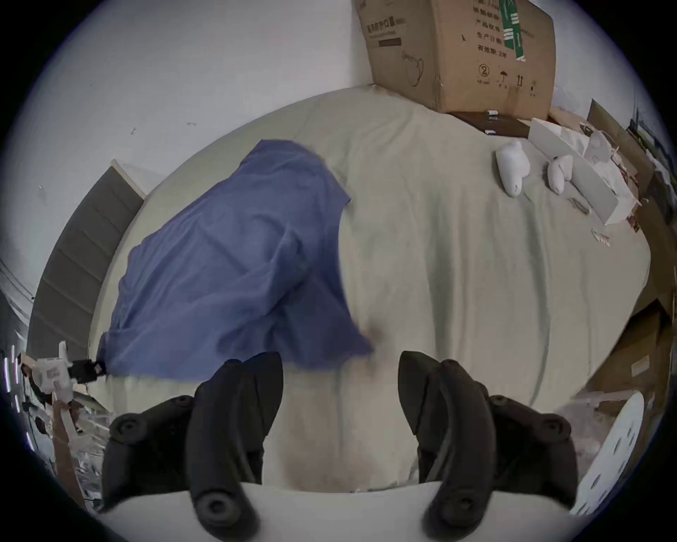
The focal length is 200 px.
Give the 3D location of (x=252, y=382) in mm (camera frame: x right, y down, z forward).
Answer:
(-37, 48, 74)

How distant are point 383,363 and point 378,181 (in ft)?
0.75

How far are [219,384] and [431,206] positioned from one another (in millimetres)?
254

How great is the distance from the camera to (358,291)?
0.617 feet

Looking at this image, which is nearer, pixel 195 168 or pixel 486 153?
pixel 486 153

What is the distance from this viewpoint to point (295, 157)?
0.31 meters

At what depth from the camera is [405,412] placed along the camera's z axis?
0.291 feet

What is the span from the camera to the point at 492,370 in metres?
0.12

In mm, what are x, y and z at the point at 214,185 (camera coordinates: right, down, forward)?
(-308, -213, 407)

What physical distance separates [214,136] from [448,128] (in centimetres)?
104.4

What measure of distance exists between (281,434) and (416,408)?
0.440 feet

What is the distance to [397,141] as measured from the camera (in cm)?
30.7

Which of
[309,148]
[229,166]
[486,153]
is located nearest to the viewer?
[486,153]

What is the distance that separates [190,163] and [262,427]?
1.06 metres

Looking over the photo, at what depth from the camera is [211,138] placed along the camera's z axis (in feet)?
2.46

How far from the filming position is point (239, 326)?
7.38 inches

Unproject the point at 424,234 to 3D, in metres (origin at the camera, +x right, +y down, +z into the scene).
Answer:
(0.093, -0.040, 0.201)

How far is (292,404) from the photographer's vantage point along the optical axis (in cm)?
15.0

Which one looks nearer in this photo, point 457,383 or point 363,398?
point 457,383

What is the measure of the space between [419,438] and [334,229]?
20.8cm

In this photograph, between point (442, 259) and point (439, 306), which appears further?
point (442, 259)

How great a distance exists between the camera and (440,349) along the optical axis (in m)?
0.14

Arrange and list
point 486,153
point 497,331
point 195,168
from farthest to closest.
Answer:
point 195,168
point 486,153
point 497,331
